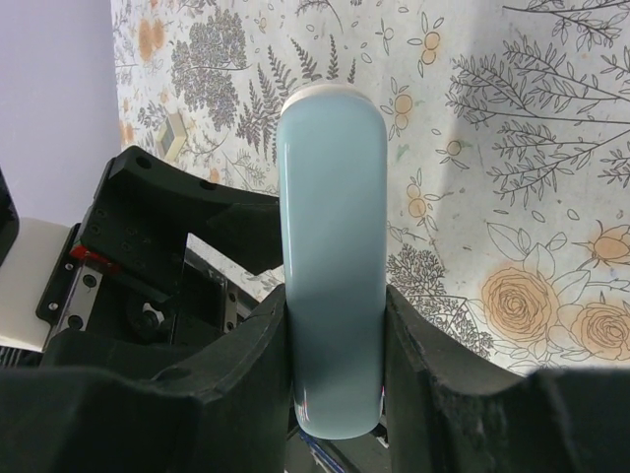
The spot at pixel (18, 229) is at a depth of 7.0in.
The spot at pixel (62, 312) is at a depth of 6.6in.
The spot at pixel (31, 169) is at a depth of 25.0in.
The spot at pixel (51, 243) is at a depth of 7.2in.
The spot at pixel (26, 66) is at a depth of 23.4in.
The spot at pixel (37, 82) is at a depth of 23.9in.
